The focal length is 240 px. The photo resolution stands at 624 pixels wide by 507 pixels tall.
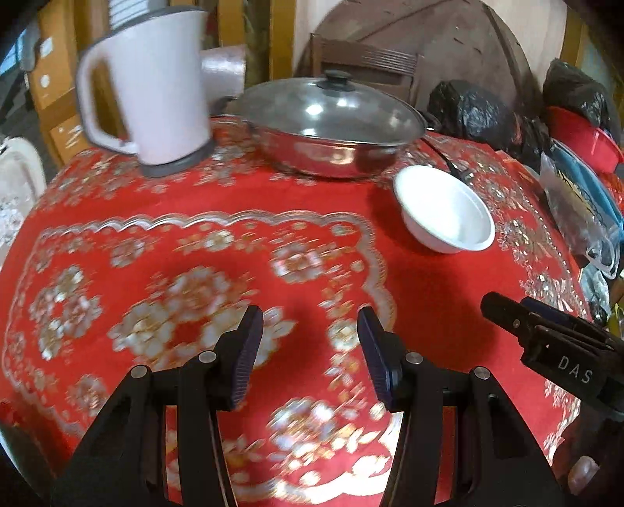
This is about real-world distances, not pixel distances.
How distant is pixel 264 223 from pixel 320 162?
9.4 cm

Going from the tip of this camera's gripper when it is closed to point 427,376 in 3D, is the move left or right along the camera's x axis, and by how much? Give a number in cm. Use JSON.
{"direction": "right", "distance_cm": 3.9}

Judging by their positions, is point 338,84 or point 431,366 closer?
point 431,366

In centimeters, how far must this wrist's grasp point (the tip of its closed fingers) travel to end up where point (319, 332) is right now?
6.6

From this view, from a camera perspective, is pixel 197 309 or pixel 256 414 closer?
pixel 256 414

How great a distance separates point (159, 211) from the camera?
25.5 cm

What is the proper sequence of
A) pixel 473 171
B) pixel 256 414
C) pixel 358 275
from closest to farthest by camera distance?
pixel 256 414
pixel 358 275
pixel 473 171

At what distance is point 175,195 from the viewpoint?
27.3cm

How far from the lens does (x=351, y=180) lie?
0.303 metres

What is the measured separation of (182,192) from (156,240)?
79mm

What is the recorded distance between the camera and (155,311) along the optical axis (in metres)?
0.185

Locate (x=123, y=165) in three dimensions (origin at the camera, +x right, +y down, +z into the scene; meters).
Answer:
(-0.337, -0.165, 0.319)

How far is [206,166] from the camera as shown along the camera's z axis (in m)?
0.309

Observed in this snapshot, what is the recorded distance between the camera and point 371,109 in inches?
12.89

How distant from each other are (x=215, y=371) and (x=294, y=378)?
0.111m

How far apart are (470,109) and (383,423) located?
0.736m

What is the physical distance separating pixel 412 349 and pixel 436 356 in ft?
0.087

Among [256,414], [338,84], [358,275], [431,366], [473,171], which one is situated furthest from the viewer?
[473,171]

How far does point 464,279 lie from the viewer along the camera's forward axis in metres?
0.228

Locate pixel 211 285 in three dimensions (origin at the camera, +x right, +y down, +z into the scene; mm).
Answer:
(-89, 26, 206)

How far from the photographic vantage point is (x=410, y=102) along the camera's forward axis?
681mm

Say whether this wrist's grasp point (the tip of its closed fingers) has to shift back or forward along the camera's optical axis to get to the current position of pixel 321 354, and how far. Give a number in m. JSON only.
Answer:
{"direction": "forward", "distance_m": 0.049}

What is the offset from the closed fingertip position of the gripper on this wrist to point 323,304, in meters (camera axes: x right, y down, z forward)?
(0.013, 0.007, 0.074)

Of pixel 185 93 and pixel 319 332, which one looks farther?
pixel 185 93

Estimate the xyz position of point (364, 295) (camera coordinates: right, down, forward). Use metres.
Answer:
(0.049, 0.036, 0.211)

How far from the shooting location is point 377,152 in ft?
0.795

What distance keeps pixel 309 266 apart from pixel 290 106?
0.266m
